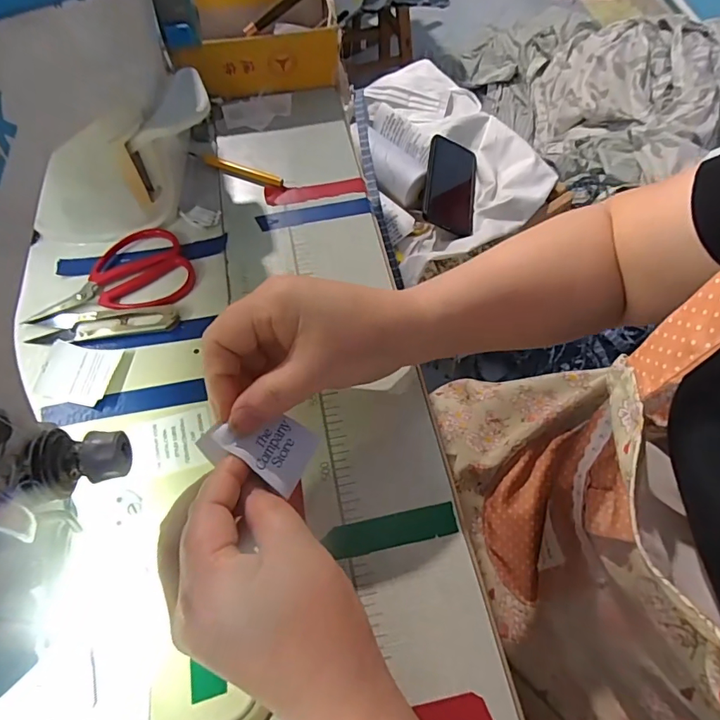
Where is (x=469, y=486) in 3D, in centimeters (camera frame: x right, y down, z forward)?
(9.8, 11.3, 42.3)

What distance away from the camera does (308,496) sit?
0.894 feet

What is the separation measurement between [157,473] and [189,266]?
0.506 feet

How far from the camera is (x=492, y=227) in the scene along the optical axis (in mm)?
658

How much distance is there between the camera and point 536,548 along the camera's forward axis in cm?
40.9

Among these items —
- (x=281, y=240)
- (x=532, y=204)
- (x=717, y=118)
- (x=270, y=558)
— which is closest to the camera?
(x=270, y=558)

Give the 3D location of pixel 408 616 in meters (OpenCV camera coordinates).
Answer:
(0.025, 0.134, 0.246)

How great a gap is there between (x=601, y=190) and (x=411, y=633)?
1.33m

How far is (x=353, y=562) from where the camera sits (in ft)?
0.84

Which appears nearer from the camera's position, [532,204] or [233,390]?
[233,390]

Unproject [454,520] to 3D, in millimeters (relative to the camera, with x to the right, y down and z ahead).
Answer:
(54, 91, 267)

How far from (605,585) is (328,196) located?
1.169 feet

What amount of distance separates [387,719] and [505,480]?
0.27 m

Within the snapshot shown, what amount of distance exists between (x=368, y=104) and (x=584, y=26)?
118.4 cm

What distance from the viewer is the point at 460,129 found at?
733 millimetres

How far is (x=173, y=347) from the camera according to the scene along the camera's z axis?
1.057 ft

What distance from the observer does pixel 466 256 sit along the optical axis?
62.7 centimetres

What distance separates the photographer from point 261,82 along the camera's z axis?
439mm

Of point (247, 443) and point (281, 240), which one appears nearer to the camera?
point (247, 443)

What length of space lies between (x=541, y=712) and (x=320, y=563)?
0.28 m

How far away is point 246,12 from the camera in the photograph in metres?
0.45

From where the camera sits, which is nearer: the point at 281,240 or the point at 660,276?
the point at 660,276

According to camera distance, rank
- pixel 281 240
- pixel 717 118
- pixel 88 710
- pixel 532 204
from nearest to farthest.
1. pixel 88 710
2. pixel 281 240
3. pixel 532 204
4. pixel 717 118
